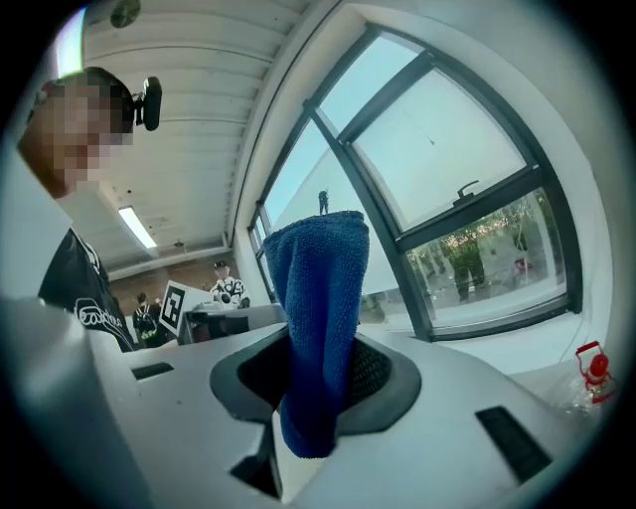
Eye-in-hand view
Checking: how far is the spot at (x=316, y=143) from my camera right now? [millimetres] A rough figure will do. roughly 1236 millimetres
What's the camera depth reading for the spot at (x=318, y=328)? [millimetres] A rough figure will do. roughly 74 millimetres
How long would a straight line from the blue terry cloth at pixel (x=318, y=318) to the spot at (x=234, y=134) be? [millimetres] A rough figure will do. roughly 2200 millimetres
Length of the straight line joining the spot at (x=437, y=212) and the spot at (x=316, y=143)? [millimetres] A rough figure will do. roughly 1176 millimetres
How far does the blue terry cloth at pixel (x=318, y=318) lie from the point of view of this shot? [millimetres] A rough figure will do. roughly 75 millimetres
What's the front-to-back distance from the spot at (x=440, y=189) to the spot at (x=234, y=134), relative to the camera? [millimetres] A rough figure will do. roughly 763 millimetres
